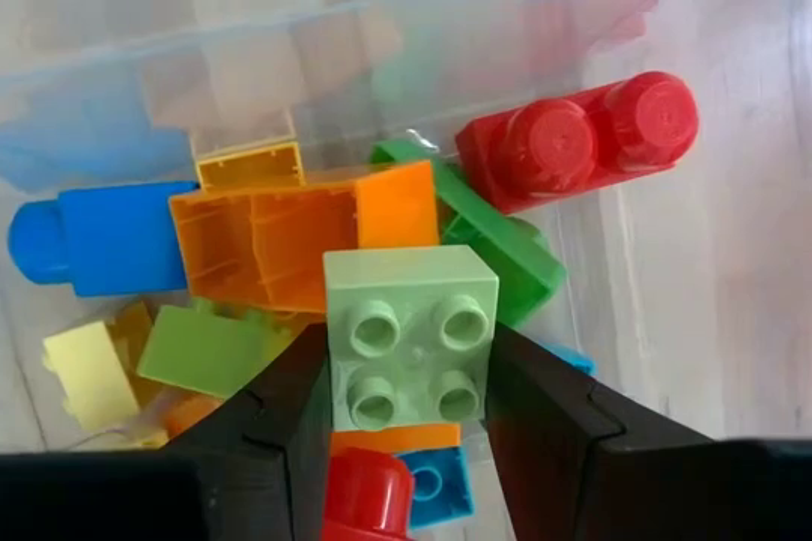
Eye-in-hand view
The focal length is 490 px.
| the light green four-stud brick depth estimate (metres) | 0.094 |
| the light green four-stud brick span across (metres) | 0.031 |
